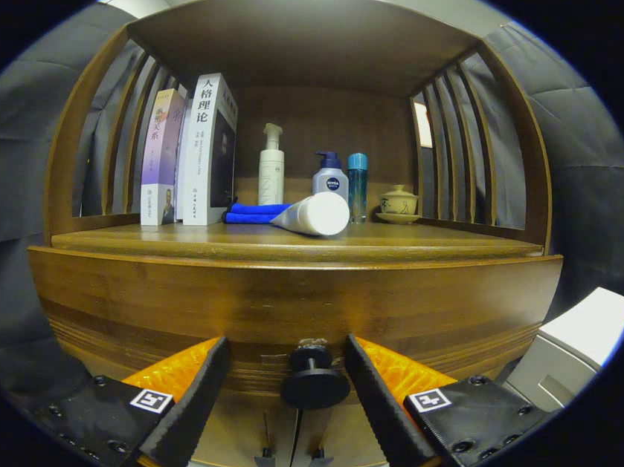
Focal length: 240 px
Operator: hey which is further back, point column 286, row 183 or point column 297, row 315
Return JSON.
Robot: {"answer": "point column 286, row 183"}
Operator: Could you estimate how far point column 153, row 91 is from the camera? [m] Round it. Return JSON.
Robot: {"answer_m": 0.29}
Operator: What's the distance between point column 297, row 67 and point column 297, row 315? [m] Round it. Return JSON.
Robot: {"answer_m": 0.52}
